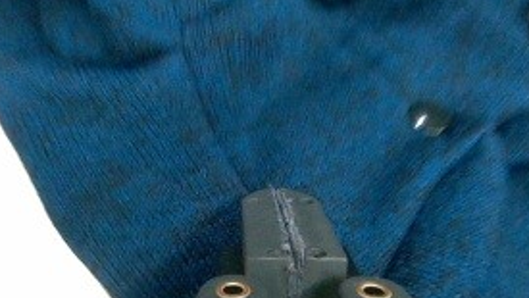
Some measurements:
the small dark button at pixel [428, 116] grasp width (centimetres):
1.2
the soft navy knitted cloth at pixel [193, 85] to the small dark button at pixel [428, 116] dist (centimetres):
7.4
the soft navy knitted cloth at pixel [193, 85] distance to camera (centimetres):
12.1
